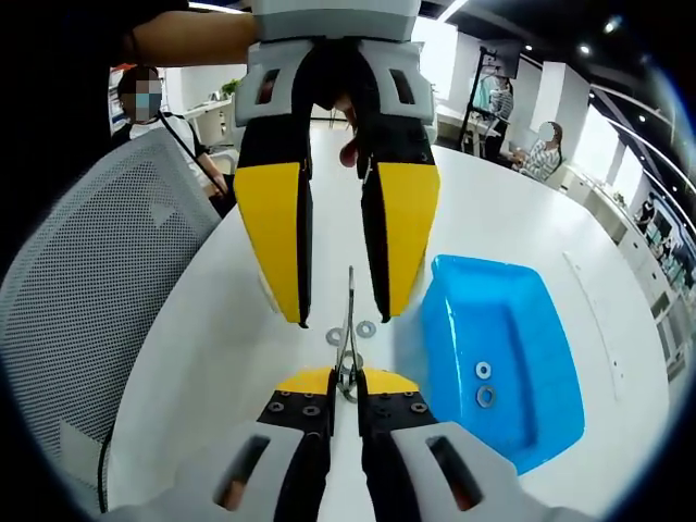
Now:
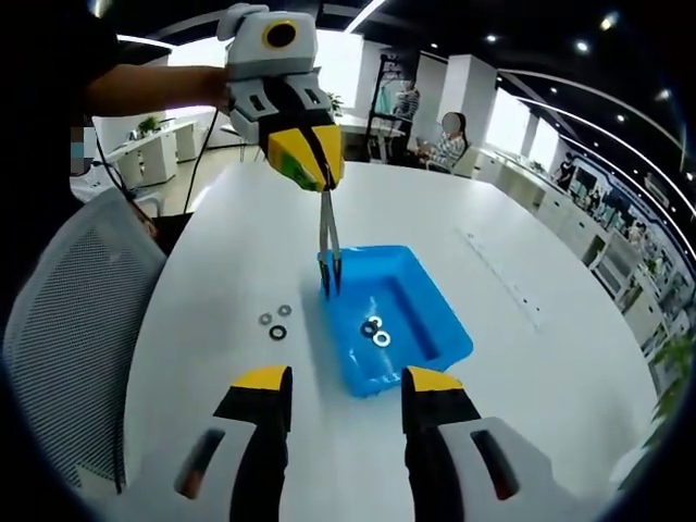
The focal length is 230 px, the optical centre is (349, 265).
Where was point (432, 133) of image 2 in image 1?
[524, 140]
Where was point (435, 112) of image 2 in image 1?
[529, 119]
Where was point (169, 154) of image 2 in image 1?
hidden
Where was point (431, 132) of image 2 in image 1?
[523, 139]
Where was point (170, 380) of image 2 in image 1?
[180, 385]
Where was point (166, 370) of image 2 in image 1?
[179, 370]
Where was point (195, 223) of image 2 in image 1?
hidden
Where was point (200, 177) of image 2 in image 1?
hidden
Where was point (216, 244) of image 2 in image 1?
hidden
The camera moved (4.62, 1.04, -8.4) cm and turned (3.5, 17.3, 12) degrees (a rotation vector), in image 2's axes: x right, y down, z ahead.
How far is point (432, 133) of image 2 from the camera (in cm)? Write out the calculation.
In image 1: (524, 140)
Lens distortion: too large to triangulate
Estimated depth ≈ 345.1 cm
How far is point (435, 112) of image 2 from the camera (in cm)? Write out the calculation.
In image 1: (529, 119)
Lens distortion: too large to triangulate
Estimated depth ≈ 335.7 cm
